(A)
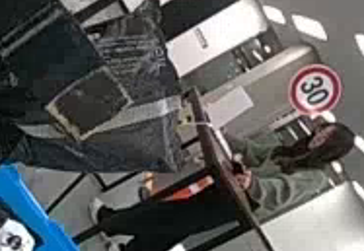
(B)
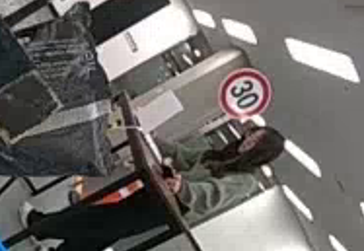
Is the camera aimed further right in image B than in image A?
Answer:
yes
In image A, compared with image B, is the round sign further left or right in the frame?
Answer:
right
